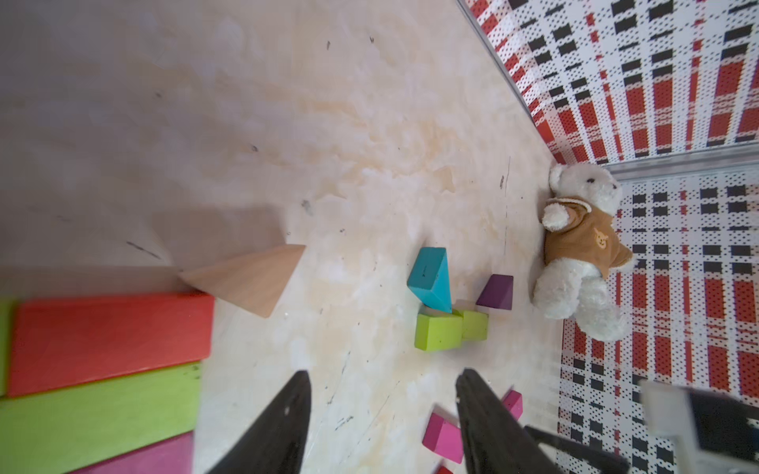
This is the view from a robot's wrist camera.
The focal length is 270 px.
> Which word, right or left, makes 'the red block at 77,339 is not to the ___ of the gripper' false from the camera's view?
left
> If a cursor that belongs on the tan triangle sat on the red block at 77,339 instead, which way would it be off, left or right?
left
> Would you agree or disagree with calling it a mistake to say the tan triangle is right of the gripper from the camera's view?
agree
